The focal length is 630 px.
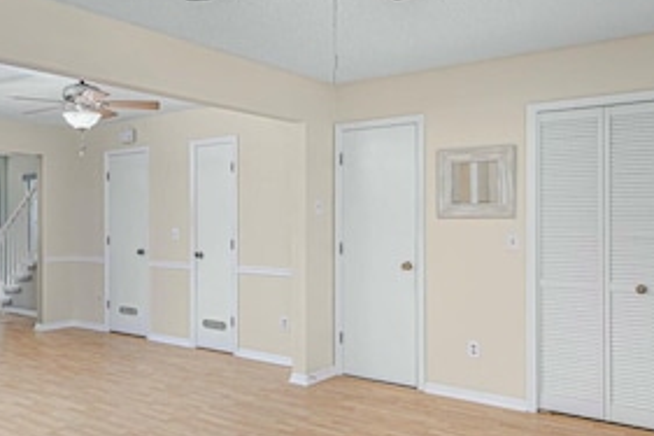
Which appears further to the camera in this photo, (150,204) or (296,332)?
(150,204)

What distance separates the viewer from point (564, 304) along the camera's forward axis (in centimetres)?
490

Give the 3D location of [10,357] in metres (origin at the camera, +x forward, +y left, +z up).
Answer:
(5.63, 3.07, -1.37)

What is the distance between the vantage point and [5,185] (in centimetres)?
955

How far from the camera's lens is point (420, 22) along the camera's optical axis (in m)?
3.95

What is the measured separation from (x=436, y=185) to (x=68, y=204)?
14.9 ft

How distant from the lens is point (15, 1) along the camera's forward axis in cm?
281

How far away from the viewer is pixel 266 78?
15.7 ft

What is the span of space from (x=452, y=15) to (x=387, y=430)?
2.59 meters

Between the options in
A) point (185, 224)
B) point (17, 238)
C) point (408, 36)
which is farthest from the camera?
point (17, 238)

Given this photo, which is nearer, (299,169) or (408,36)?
(408,36)

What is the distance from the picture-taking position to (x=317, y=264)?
18.1ft

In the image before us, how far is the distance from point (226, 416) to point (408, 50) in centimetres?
282

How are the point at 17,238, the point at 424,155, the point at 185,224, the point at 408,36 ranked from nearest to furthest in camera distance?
the point at 408,36
the point at 424,155
the point at 185,224
the point at 17,238

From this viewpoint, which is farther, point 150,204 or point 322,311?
point 150,204

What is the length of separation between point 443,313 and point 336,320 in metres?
0.94

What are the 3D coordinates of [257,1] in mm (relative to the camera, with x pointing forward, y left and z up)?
(3318, 391, 1145)

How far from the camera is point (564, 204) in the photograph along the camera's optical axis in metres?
4.89

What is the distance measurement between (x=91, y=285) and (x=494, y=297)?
4730 mm

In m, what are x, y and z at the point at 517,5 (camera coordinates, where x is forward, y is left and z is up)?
(3.79, -0.97, 1.16)

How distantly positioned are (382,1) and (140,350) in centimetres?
438

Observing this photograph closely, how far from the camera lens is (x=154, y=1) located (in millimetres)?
3171

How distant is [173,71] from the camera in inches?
152
